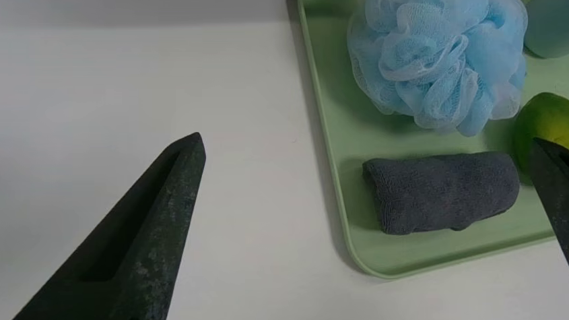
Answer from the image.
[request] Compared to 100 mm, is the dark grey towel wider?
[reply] No.
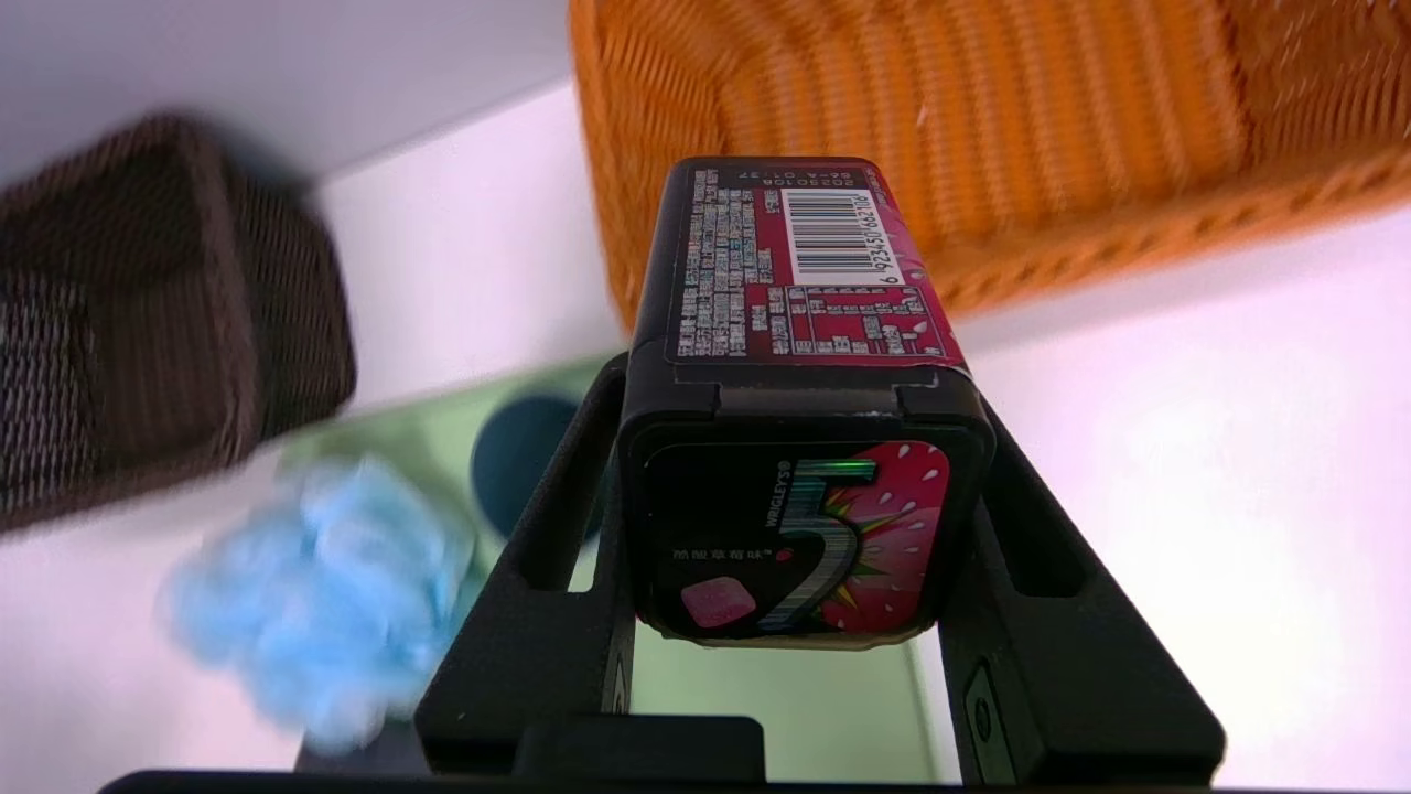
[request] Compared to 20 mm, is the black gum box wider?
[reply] Yes.
